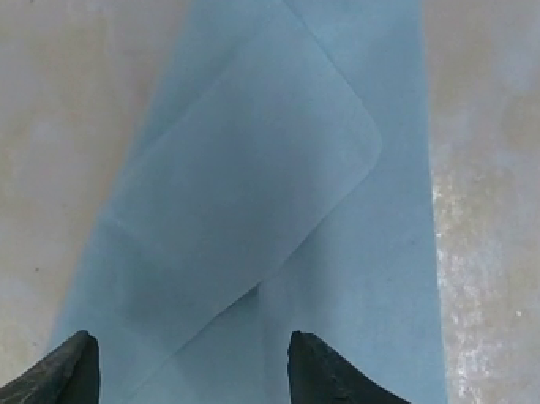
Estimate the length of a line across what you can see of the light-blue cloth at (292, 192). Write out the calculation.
Physical span ≈ 7.9 cm
Edges: (108, 205), (430, 183)
Apparent span = sqrt((430 - 108)^2 + (205 - 183)^2) = 323 px
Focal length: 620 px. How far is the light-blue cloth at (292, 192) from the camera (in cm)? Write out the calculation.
Depth = focal length * physical span / apparent span = 620 * 7.9 / 323 = 15.2 cm
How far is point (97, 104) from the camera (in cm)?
15.5
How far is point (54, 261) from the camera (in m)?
0.164
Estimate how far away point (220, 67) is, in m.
0.146
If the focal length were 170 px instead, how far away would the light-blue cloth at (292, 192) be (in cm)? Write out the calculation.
Depth = focal length * physical span / apparent span = 170 * 7.9 / 323 = 4.2 cm
